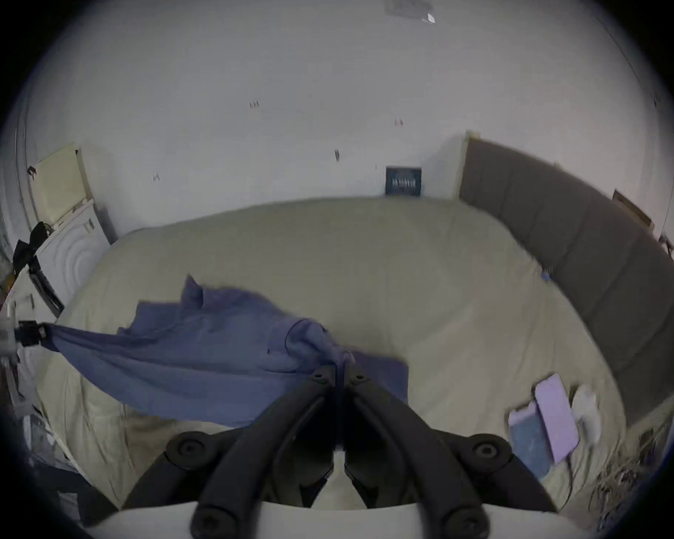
* **distance from camera to point 379,160:** 84.0 centimetres
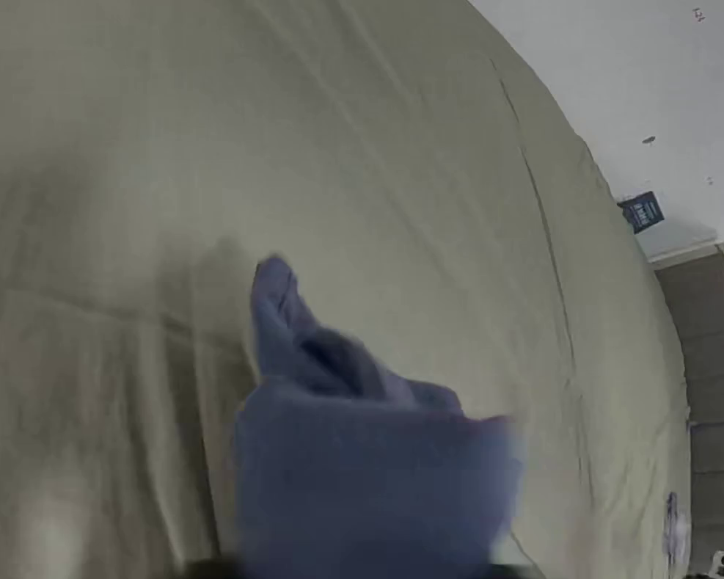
* **distance from camera to point 562,436:** 35.0 centimetres
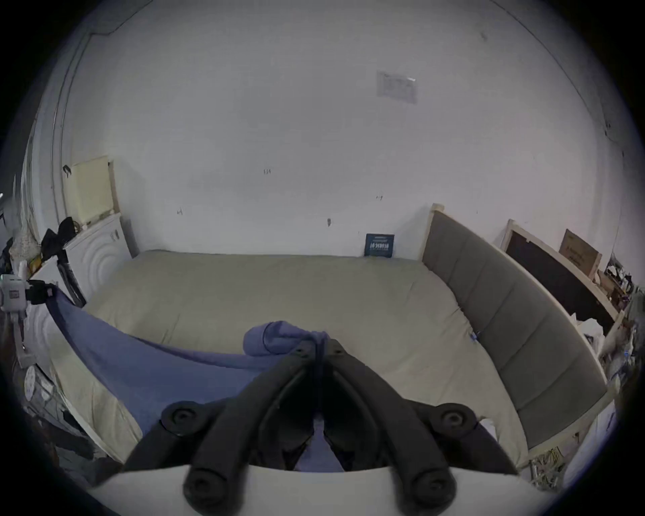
* **distance from camera to point 290,242:** 109.9 centimetres
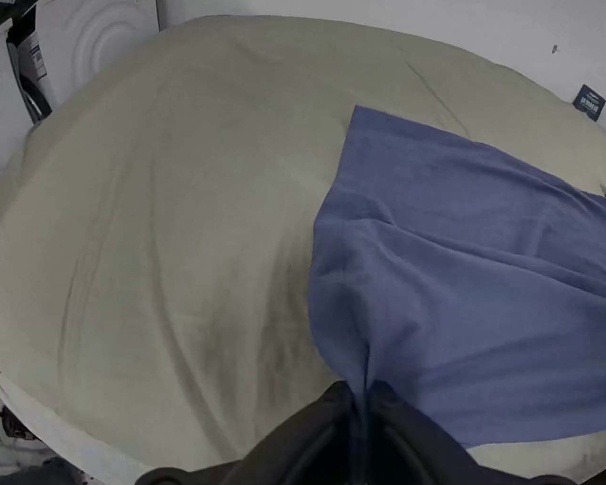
* **distance from camera to point 234,115:** 29.0 centimetres
